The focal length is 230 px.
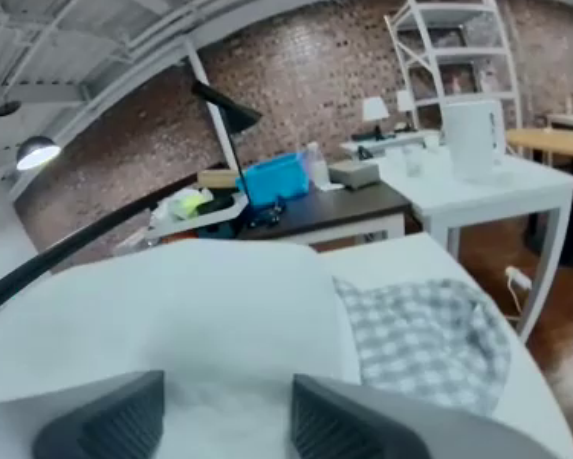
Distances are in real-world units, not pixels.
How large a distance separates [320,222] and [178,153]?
282.1 centimetres

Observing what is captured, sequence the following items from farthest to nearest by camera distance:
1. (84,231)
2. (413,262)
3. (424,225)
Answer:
(84,231) → (424,225) → (413,262)

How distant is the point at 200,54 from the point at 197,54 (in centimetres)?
4.4

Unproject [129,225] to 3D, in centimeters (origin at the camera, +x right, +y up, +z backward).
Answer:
(-260.8, 13.6, -328.8)

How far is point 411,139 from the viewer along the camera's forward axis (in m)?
1.896

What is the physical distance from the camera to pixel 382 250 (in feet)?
1.463

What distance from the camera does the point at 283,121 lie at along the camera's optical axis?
2633mm

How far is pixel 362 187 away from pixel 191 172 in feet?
8.620

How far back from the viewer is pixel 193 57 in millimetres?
2252

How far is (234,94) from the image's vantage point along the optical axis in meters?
2.538

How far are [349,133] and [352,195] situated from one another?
2.109 metres

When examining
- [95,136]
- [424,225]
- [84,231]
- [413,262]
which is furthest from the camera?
[95,136]

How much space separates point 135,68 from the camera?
221.6 centimetres

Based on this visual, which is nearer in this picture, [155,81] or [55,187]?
[155,81]

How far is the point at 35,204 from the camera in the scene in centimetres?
323.6

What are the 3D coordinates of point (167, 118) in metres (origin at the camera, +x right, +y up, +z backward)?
(-1.476, 1.517, -2.658)

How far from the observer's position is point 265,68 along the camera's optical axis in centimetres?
241.6

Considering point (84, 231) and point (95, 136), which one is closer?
point (84, 231)

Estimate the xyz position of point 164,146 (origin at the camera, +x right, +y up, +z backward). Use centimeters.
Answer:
(-159.3, 119.0, -279.2)

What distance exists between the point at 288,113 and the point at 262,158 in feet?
1.954

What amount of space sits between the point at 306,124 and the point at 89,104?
2.991 m

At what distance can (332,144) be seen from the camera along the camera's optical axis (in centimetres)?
268.5

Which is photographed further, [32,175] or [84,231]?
[32,175]
